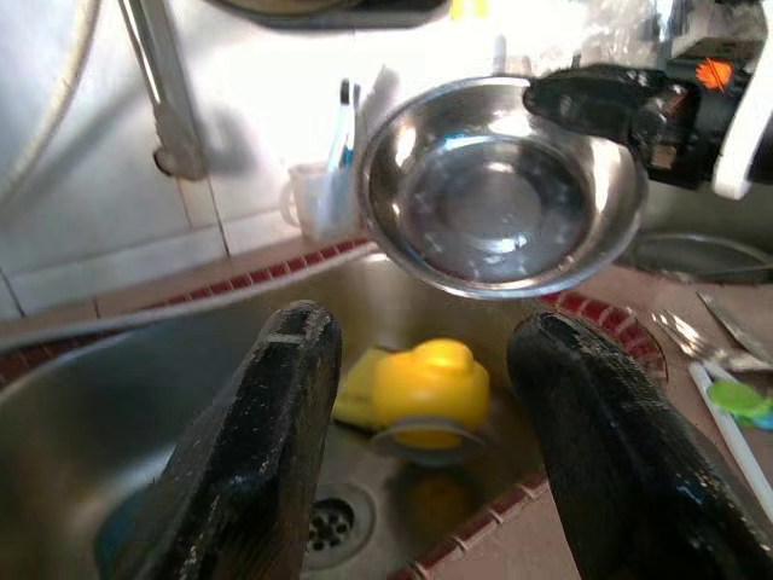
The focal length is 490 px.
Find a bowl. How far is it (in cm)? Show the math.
Pixel: (495, 202)
Edges: (387, 119), (600, 268)
Size in the image = sqrt((600 - 387)^2 + (268 - 119)^2) = 260 px
Actual size ≈ 14.4 cm
Distance from the camera = focal length * actual size / size in the image = 490 * 14.4 / 260 = 27.1 cm
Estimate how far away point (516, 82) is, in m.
0.274
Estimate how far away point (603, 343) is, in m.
0.083
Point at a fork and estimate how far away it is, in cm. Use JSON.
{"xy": [733, 359], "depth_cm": 28.3}
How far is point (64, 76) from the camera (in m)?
0.354
